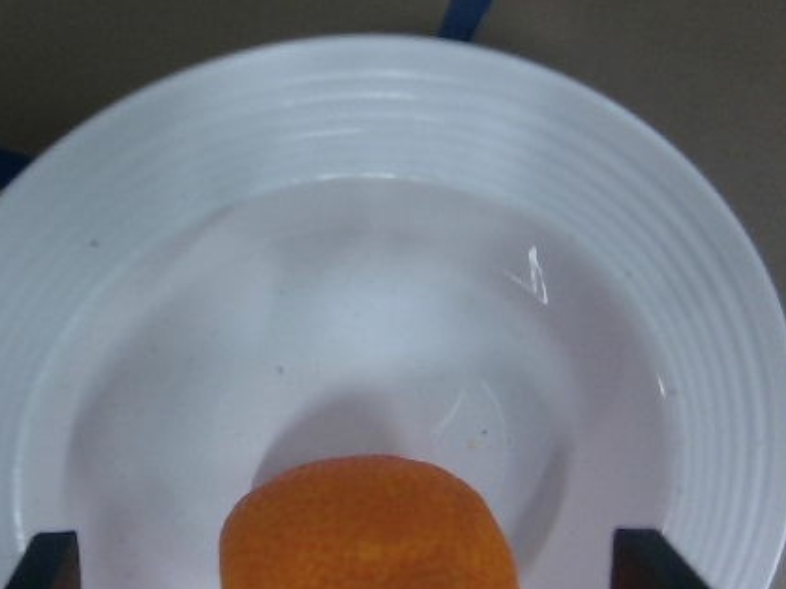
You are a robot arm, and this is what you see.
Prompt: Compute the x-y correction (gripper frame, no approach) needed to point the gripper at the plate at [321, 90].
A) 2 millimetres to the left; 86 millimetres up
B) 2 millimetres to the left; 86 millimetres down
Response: A) 2 millimetres to the left; 86 millimetres up

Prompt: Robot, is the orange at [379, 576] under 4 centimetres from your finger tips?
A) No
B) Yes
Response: B) Yes

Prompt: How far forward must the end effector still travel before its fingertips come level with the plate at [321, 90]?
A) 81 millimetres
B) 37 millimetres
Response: B) 37 millimetres

